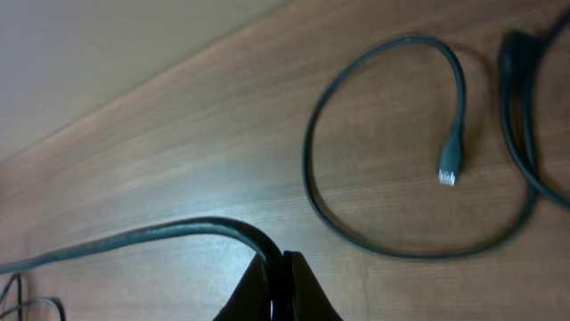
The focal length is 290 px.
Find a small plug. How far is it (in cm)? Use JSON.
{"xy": [451, 151], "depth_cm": 20.6}
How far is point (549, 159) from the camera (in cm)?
18.8
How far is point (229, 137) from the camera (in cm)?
33.7
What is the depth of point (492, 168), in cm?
20.1
